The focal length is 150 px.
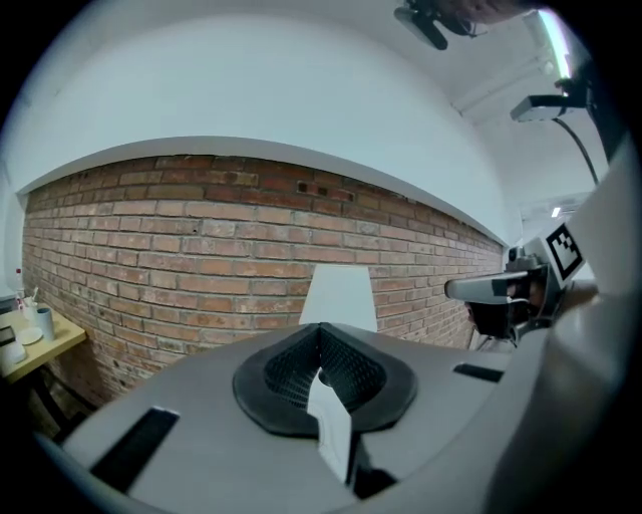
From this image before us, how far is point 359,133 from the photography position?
42.2cm

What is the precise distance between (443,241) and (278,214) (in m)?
0.968

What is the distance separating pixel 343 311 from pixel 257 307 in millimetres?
282

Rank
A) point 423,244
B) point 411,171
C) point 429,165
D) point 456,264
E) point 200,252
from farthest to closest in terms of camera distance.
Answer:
point 456,264 > point 423,244 > point 429,165 > point 411,171 > point 200,252

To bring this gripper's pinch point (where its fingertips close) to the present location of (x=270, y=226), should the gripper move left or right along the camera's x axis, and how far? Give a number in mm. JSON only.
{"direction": "left", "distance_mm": 169}

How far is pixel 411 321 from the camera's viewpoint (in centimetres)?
67.7

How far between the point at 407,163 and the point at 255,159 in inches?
22.48

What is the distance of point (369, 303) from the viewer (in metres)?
0.348

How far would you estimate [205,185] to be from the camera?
390 mm

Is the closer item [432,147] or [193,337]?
[193,337]

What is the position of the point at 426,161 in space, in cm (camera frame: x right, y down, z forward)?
(49.2, -43.6, 55.4)

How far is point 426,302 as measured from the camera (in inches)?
28.44

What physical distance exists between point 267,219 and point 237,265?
0.172 metres

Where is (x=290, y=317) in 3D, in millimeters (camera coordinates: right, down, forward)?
(-102, 211, 478)

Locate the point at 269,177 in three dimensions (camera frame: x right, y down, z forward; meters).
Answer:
(-0.173, -0.260, 0.460)

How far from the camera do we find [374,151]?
440 mm

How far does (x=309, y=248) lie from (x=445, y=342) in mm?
1213

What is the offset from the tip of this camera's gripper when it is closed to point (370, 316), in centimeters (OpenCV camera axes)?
(11.2, 9.7, 23.0)

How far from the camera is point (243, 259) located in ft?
1.433

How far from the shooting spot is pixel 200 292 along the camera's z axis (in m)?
0.387

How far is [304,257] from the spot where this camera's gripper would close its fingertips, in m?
0.398

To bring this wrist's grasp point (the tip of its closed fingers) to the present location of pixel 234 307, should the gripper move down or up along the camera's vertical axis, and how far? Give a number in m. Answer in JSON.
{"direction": "down", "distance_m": 0.112}

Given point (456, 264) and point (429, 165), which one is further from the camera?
point (456, 264)

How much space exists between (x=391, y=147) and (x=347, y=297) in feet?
1.850

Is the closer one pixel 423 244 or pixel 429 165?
pixel 429 165

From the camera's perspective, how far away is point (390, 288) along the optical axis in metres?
0.625

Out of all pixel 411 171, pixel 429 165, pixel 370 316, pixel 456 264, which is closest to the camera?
pixel 370 316
